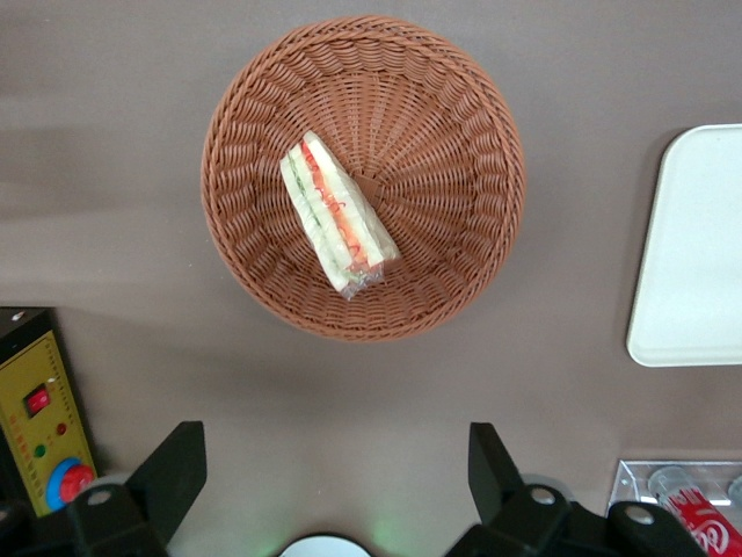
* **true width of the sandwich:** 6 cm.
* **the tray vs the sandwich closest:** The sandwich.
